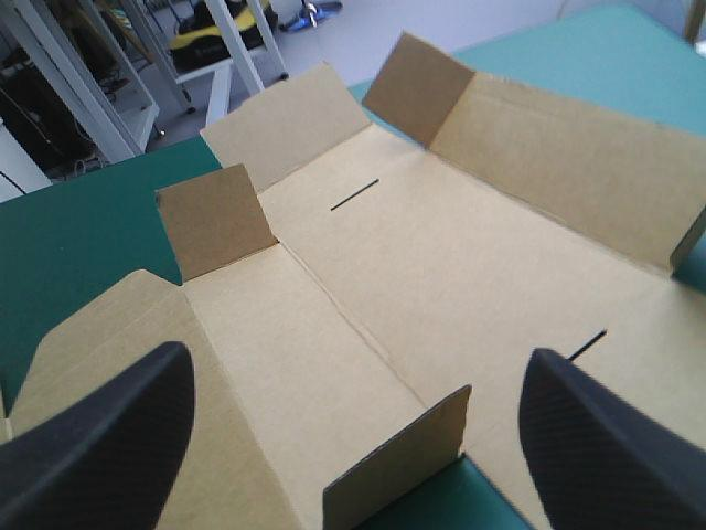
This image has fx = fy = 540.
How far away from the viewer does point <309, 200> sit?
Approx. 21.9 in.
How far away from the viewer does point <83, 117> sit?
Approx. 52.5 in.
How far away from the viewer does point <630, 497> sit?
Approx. 3.1 in.
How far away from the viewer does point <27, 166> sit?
Approx. 50.8 in.
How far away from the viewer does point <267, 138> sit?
Approx. 22.4 in.
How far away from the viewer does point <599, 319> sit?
Approx. 13.8 in.
